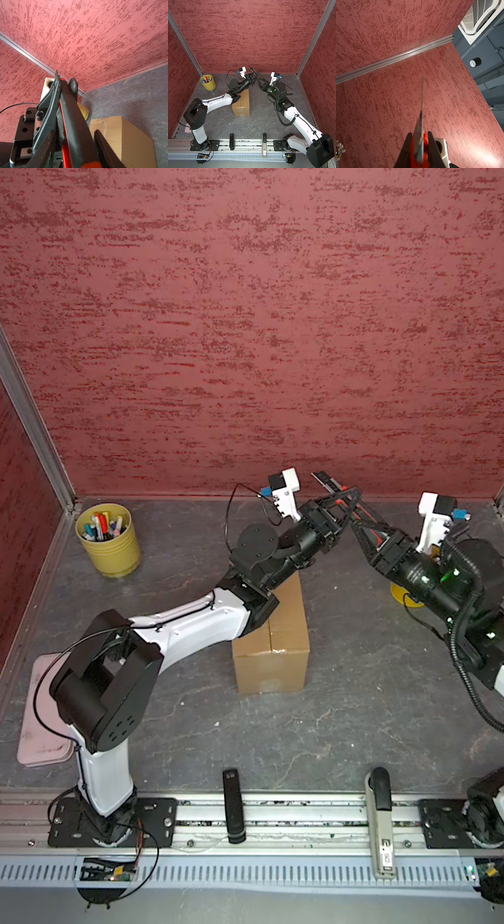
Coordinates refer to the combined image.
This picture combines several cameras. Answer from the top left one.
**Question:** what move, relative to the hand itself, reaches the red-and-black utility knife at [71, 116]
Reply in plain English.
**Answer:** The fingertips need to go 0.0 centimetres to the left, 3.3 centimetres up and 0.8 centimetres back.

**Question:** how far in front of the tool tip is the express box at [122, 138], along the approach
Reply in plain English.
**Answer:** Roughly 9.1 centimetres.

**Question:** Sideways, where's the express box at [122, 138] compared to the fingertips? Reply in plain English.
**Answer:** Roughly 12.7 centimetres to the right.

